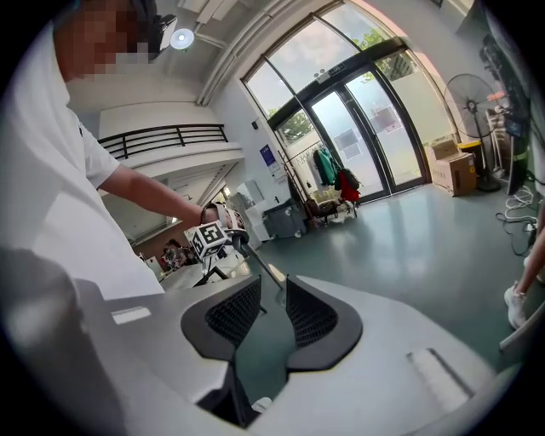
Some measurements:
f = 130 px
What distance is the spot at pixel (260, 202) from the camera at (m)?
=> That's 3.395 m.
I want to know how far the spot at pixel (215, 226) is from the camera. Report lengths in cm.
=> 34.7 cm from the camera.
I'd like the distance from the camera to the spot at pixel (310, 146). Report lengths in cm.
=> Depth: 232.1 cm.
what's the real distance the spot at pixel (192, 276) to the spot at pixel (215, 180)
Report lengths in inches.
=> It comes to 163.5 in.
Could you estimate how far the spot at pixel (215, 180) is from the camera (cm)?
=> The camera is 442.3 cm from the spot at pixel (215, 180).
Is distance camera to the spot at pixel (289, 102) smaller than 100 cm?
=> No
